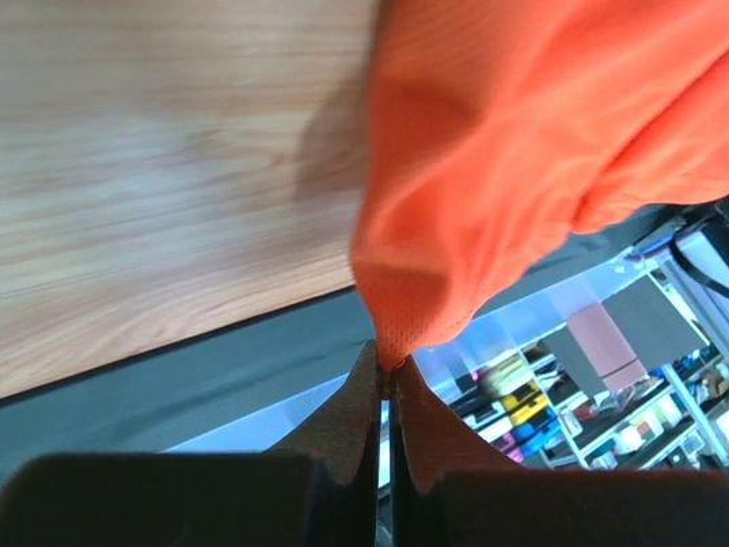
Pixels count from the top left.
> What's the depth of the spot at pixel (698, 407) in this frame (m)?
3.865 metres
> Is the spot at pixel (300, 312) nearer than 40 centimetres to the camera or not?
Yes
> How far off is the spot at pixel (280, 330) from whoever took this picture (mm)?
192 millimetres
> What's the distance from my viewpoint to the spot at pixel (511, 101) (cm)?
10.3 centimetres
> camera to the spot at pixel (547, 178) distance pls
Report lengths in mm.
156 millimetres
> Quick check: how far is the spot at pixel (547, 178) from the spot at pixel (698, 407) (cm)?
458.5 centimetres
